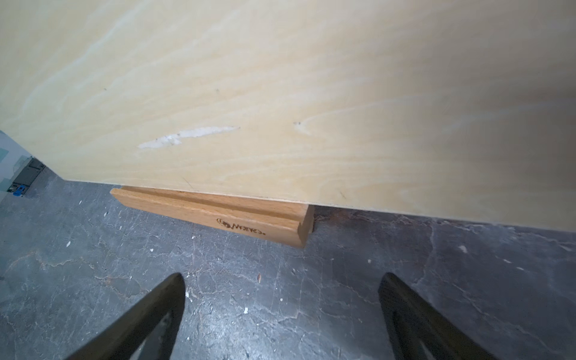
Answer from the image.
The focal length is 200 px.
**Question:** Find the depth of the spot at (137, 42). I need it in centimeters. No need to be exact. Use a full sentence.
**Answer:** Relative to the camera, the spot at (137, 42) sits at a depth of 9 cm.

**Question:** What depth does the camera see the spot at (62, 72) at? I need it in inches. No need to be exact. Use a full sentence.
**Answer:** In camera coordinates, the spot at (62, 72) has a depth of 5 in.

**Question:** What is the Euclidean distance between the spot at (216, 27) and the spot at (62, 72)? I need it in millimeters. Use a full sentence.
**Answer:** The actual distance between the spot at (216, 27) and the spot at (62, 72) is close to 118 mm.

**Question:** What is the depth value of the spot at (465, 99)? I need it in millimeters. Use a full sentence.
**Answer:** Measured from the camera, the spot at (465, 99) is 63 mm away.

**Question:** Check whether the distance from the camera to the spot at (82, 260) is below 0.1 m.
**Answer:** no

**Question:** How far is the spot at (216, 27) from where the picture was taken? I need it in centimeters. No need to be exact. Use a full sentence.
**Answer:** The camera is separated from the spot at (216, 27) by 7 cm.

